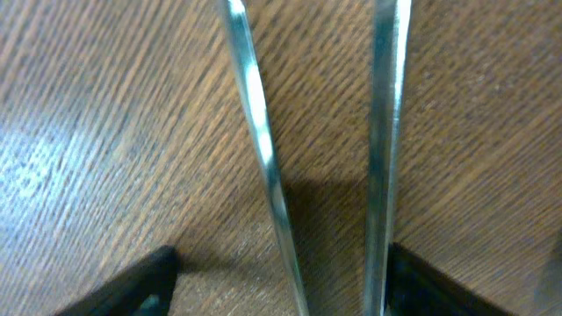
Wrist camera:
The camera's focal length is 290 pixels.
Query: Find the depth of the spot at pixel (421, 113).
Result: 7.7 centimetres.
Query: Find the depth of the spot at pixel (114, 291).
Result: 6.3 centimetres.
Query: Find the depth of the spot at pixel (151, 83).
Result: 7.3 centimetres.
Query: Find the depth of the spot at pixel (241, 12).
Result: 6.7 centimetres.
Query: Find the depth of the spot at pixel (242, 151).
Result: 8.1 centimetres.
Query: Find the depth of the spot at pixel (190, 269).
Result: 9.9 centimetres.
